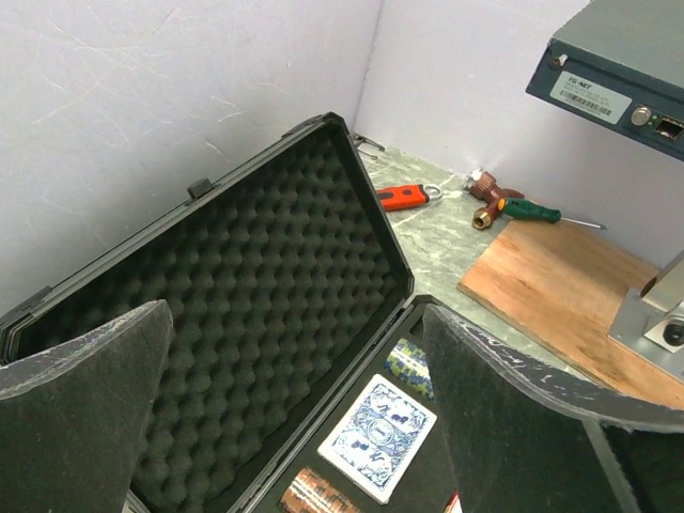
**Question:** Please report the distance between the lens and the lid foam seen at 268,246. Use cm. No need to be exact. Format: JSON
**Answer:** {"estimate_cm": 40}

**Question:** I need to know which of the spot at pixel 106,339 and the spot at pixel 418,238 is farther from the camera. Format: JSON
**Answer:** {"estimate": "spot at pixel 418,238"}

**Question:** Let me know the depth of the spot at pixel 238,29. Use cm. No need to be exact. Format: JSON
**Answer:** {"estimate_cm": 39}

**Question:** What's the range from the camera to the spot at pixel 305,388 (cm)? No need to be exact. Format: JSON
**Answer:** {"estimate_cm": 41}

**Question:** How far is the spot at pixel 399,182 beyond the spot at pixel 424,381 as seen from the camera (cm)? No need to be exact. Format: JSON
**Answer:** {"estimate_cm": 28}

